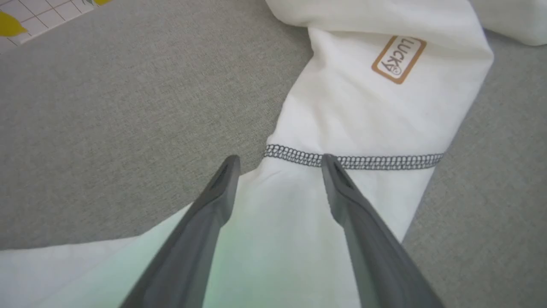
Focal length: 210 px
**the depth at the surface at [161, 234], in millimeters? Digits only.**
116

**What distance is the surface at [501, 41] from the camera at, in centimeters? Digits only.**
16.3

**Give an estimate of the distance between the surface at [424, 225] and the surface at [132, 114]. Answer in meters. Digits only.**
0.198

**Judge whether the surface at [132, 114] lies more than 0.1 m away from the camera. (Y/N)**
Y.

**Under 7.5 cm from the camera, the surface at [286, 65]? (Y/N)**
N.

